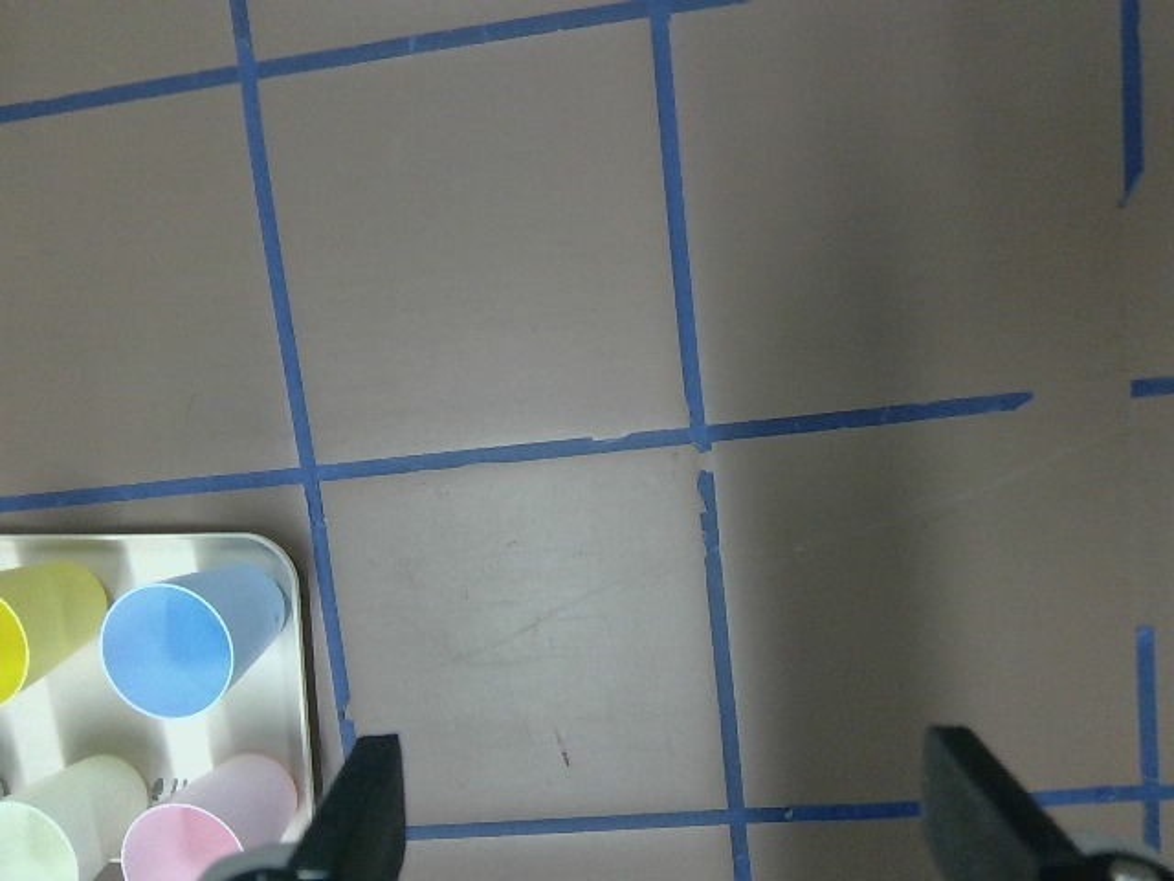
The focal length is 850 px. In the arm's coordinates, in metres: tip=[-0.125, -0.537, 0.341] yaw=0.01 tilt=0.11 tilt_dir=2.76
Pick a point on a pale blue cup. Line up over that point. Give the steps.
Pale blue cup: pixel (180, 637)
Spot straight below the gripper: (675, 497)
Error right in the image ≈ -0.297 m
Error up in the image ≈ -0.080 m
Image right, in the arm's axes = (cos(yaw), sin(yaw)) = (cos(0.01), sin(0.01)) = (1.000, 0.010)
Image up, in the arm's axes = (-sin(yaw), cos(yaw)) = (-0.010, 1.000)
Move = error right × image right + error up × image up = -0.297 × (1.000, 0.010) + (-0.080) × (-0.010, 1.000) = (-0.296, -0.083) m
Target = tip + move = (-0.125, -0.537) + (-0.296, -0.083) = (-0.421, -0.620) m
Distance to move = √((-0.296)² + (-0.083)²) = 0.307 m
Lined up to begin with (within 0.02 m)? 0.307 ≥ 0.02, so no
